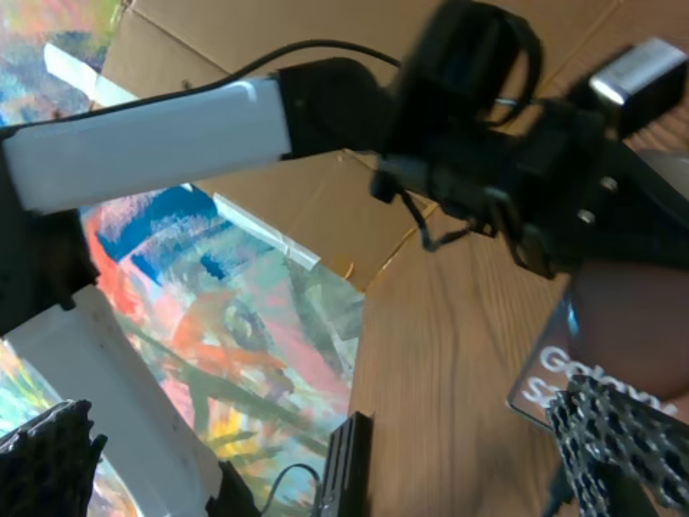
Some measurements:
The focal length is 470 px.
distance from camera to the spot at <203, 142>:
0.280 m
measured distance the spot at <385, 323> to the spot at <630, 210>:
0.494 m
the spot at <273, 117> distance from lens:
0.282 m
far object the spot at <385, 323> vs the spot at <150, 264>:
the spot at <150, 264>
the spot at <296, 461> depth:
1.258 m
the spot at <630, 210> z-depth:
0.245 m
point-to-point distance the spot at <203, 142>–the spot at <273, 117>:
0.046 m
